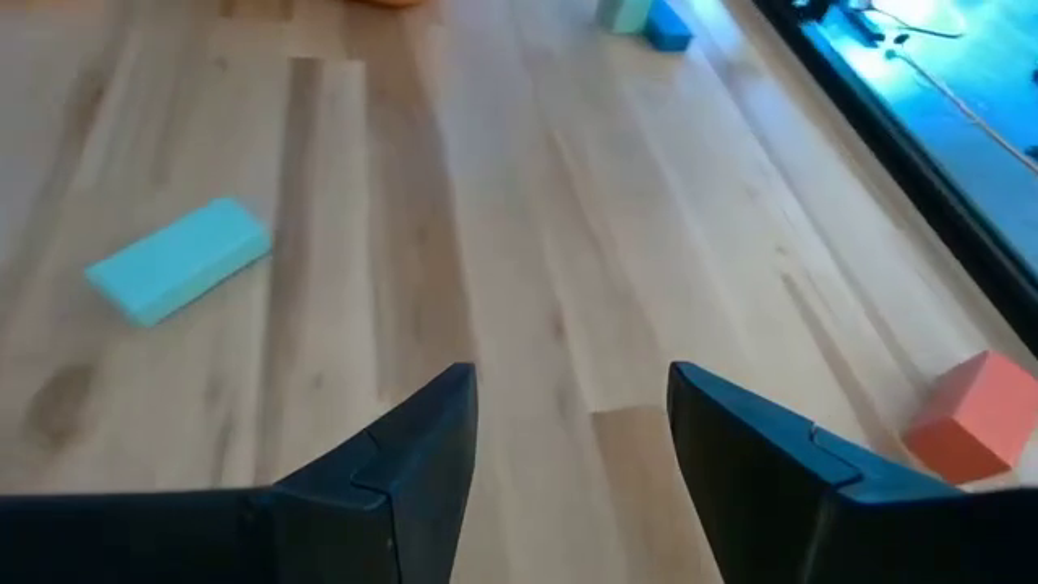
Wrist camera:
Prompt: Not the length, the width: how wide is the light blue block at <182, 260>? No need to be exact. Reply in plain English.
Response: The true width of the light blue block at <182, 260> is 3 centimeters.

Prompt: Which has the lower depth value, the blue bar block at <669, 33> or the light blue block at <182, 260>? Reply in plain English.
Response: Between the light blue block at <182, 260> and the blue bar block at <669, 33>, the nearer to the camera turns out to be the light blue block.

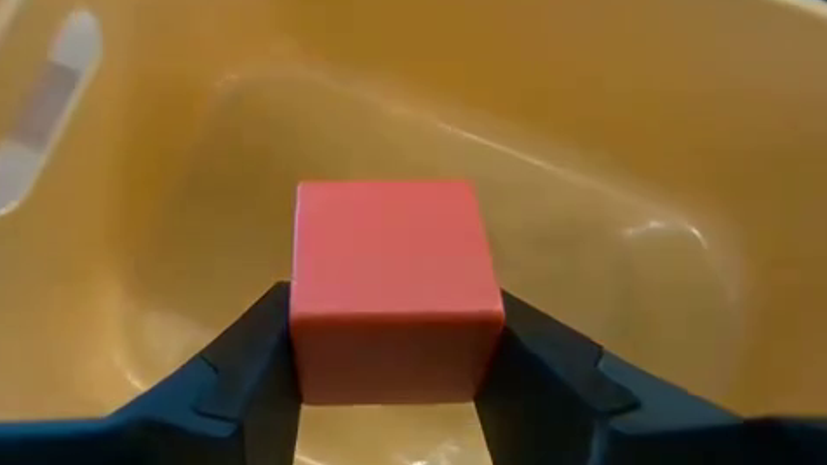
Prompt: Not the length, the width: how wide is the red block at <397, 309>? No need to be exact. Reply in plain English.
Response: The true width of the red block at <397, 309> is 3 centimeters.

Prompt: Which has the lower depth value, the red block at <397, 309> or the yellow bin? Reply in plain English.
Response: Between the yellow bin and the red block at <397, 309>, the nearer to the camera turns out to be the red block.

